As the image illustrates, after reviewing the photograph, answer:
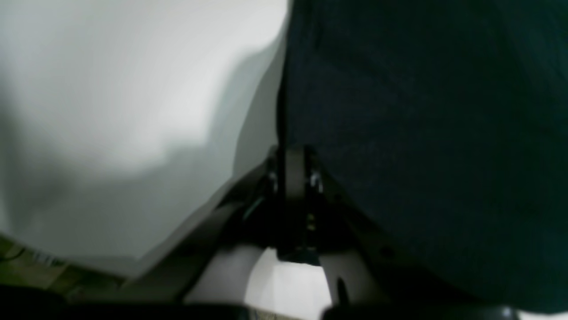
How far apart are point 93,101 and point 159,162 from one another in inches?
1.87

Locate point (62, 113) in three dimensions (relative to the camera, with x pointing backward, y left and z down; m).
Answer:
(-0.122, 0.116, -0.025)

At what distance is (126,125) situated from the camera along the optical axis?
125mm

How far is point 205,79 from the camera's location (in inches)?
5.30

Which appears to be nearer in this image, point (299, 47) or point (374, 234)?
point (374, 234)

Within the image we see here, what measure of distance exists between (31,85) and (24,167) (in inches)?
1.67

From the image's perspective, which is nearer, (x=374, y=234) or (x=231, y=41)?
(x=374, y=234)

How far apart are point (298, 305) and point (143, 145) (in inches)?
4.63

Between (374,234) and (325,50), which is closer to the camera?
(374,234)

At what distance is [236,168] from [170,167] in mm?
34

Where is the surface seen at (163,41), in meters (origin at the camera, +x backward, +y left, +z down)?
(-0.135, 0.071, -0.068)

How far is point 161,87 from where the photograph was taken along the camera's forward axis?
0.428ft

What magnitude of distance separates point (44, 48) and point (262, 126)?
0.122m

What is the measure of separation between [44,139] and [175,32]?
0.087m

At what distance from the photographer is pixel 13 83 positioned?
120 mm

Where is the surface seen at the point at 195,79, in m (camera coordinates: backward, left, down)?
(-0.133, 0.052, -0.046)

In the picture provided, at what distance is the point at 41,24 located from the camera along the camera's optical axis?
126 millimetres

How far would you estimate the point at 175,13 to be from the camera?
139 mm

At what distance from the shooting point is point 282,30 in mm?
149

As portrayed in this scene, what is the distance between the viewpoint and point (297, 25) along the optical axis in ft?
0.488
